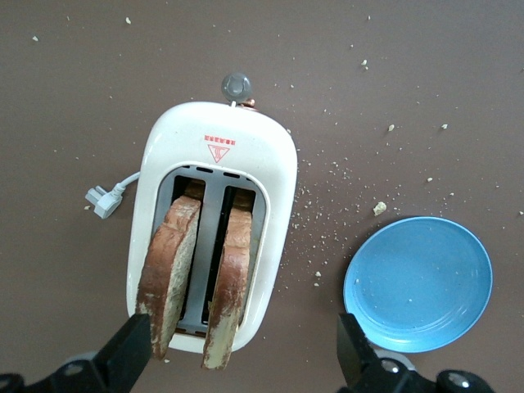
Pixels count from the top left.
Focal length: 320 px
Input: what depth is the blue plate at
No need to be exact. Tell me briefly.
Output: It's about 17 inches away.
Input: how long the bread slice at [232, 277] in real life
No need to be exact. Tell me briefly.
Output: It measures roughly 5 inches.
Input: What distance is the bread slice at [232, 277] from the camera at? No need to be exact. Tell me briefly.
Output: The bread slice at [232, 277] sits about 8 inches away.
